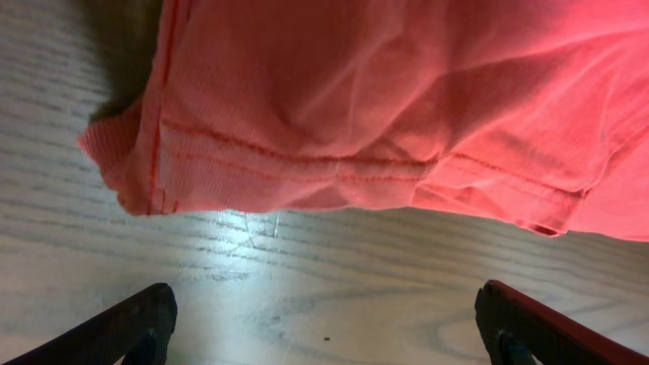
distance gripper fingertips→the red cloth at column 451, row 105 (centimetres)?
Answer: 8 cm
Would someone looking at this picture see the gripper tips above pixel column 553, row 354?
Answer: yes
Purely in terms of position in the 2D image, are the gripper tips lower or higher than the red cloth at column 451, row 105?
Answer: lower
